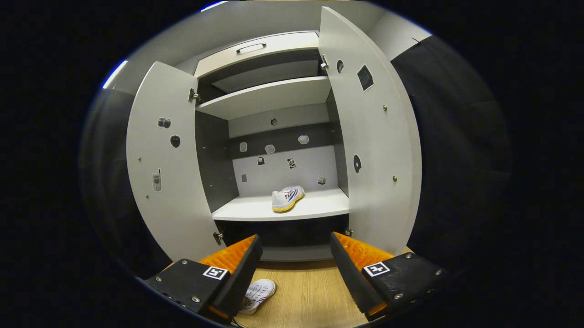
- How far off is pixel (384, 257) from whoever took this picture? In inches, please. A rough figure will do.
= 3
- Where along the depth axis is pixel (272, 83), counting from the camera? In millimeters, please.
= 406
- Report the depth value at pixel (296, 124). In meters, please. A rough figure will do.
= 0.68
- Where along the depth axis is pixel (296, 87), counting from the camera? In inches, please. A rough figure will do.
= 17
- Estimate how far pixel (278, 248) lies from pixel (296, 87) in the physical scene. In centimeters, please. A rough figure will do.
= 76
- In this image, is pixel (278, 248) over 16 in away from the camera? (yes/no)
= Yes.
